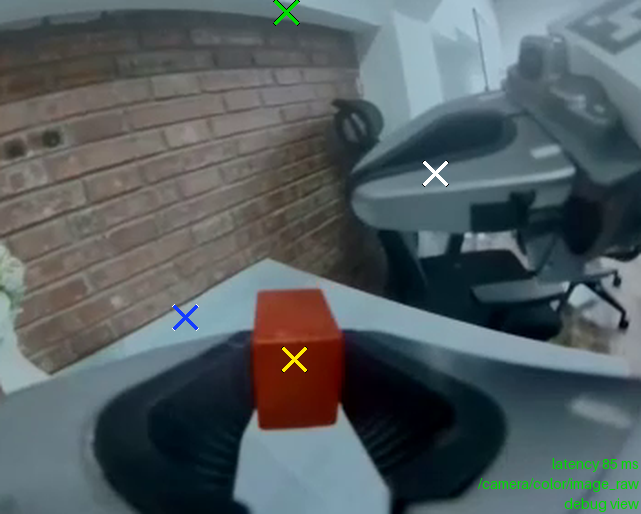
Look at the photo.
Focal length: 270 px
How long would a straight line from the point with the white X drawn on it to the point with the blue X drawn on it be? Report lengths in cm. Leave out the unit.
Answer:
61.7
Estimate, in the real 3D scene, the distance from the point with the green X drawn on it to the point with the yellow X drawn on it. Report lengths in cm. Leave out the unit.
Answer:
82.5
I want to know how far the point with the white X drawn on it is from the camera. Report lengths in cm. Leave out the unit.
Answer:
12.4
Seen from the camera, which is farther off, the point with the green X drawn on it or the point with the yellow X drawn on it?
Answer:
point with the green X drawn on it
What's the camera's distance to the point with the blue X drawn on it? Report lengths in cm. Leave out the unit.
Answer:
59.1
